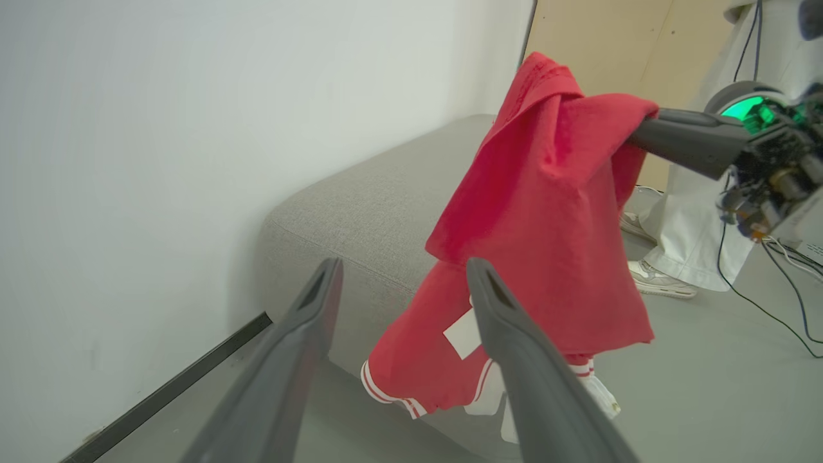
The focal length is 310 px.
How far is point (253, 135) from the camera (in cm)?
51.0
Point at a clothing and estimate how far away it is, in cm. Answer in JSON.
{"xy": [550, 172], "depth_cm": 16.4}
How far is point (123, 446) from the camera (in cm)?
47.7
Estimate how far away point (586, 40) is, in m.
1.23
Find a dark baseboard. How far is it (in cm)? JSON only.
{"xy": [118, 429], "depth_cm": 48.3}
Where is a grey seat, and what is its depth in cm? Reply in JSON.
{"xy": [361, 217], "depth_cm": 48.3}
